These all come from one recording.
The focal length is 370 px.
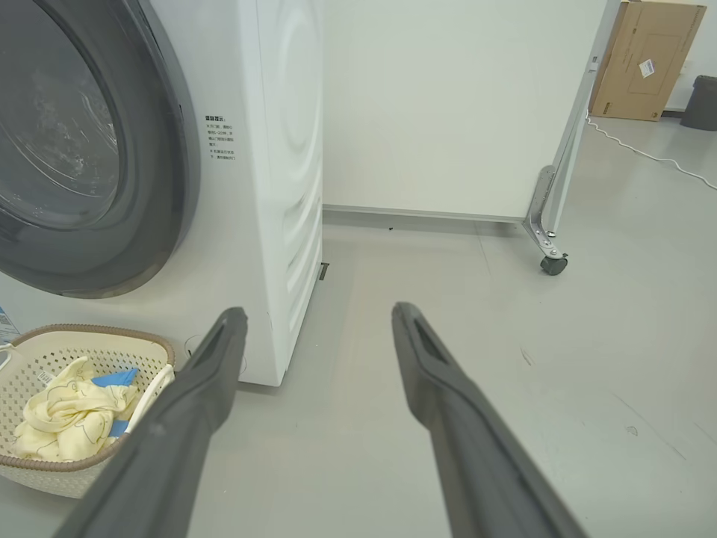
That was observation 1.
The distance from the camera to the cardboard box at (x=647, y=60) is 245.4 cm.
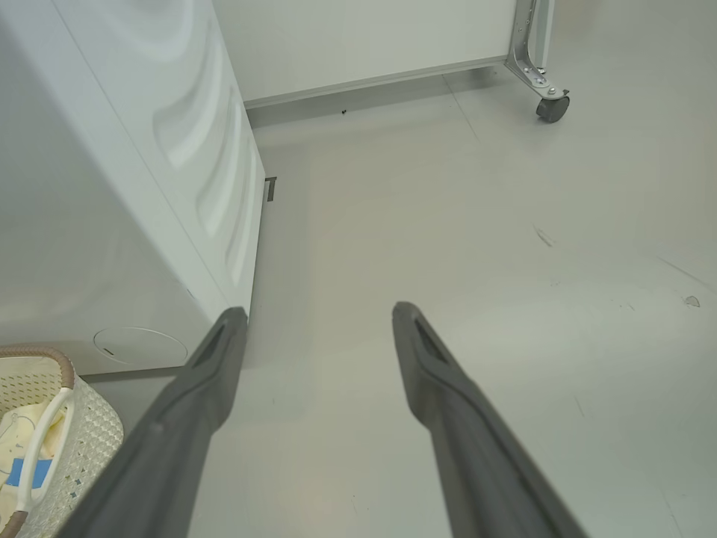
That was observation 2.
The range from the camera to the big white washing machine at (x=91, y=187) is 24.3 cm.
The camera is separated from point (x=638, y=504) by 37.0 cm.
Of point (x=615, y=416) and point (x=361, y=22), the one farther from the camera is point (x=361, y=22).
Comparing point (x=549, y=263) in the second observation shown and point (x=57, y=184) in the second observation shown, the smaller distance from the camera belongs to point (x=57, y=184) in the second observation shown.
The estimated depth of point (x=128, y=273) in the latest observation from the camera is 31.7 cm.
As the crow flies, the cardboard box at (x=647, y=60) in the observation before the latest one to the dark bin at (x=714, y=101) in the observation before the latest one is 57.4 cm.
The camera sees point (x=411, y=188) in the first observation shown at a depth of 107.8 cm.
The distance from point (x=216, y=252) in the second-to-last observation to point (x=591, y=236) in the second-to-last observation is 114.2 cm.
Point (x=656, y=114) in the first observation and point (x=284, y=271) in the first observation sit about 317.3 cm from each other.
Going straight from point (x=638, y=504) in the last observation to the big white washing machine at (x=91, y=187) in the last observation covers 54.9 cm.
